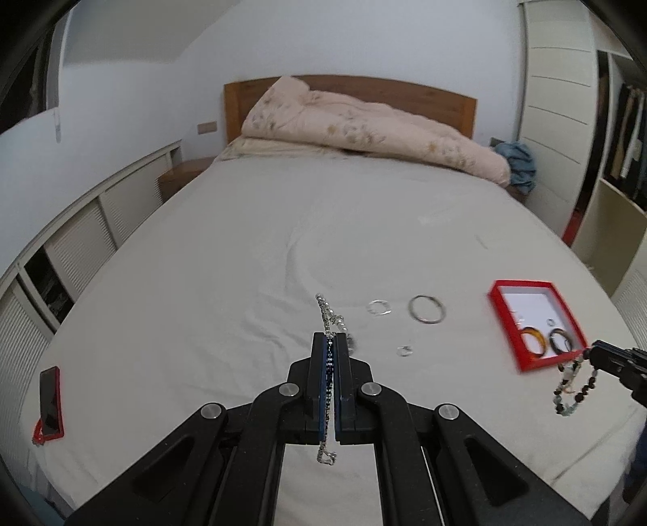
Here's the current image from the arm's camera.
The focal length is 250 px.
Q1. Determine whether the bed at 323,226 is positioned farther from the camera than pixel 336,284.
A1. yes

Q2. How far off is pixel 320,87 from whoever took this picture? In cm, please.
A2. Close to 127.4 cm.

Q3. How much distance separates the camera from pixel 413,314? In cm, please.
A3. About 41.7 cm.

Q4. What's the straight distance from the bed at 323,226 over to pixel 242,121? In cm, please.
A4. roughly 133.0 cm

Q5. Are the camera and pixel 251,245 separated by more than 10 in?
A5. yes

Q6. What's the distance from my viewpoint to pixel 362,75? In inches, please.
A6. Its depth is about 48.4 in.

